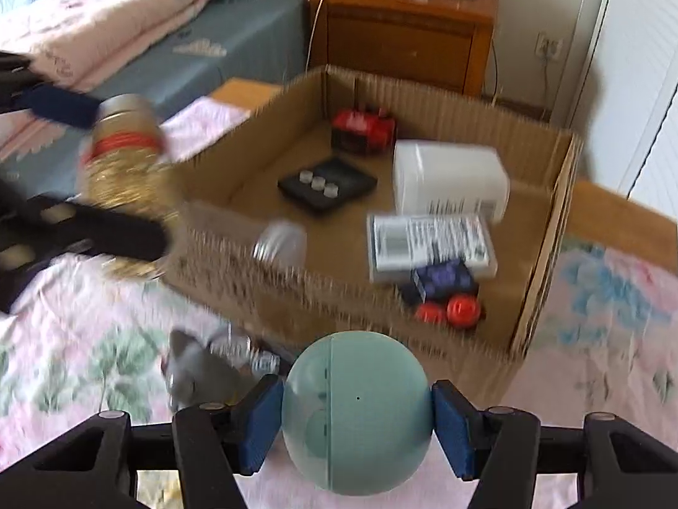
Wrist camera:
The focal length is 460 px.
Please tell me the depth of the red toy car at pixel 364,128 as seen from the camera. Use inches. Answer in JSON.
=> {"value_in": 15.4}
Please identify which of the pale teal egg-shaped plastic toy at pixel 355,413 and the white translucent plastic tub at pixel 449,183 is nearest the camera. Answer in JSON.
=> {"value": "pale teal egg-shaped plastic toy"}
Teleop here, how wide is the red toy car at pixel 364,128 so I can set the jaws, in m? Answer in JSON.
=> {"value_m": 0.056}
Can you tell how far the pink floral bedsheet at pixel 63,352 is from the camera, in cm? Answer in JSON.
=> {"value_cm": 28.7}
